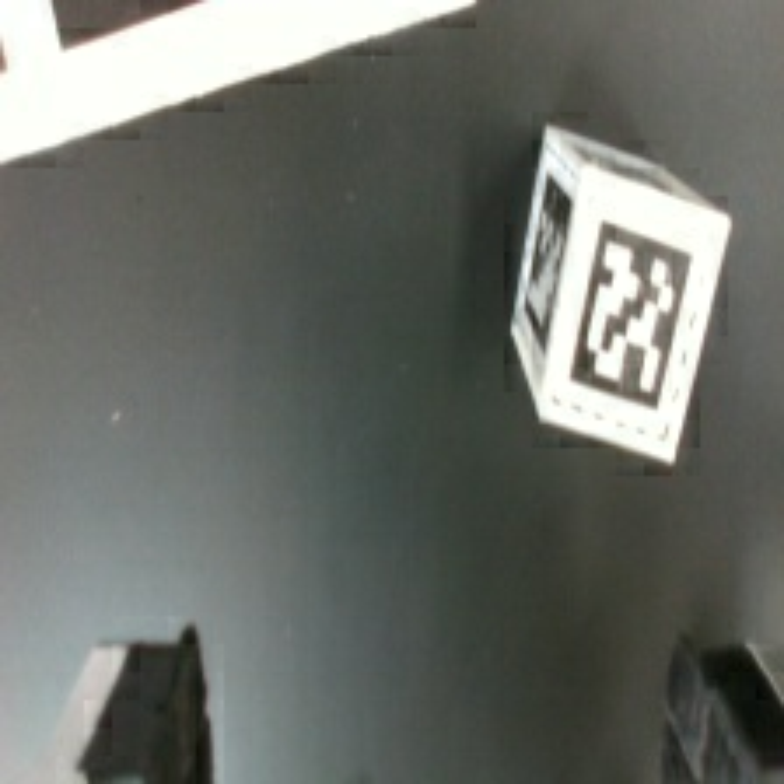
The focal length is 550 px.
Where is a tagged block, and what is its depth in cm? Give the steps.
Position in the image: (617, 274)
Edge pixels: (522, 273), (706, 317)
Span in pixels = sqrt((706 - 522)^2 + (317 - 273)^2) = 189 px
True span ≈ 4.1 cm
Distance from the camera = focal length * true span / span in pixels = 550 * 4.1 / 189 = 11.9 cm
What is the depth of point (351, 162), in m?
0.137
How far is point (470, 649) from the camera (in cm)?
16.9
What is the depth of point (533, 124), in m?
0.136
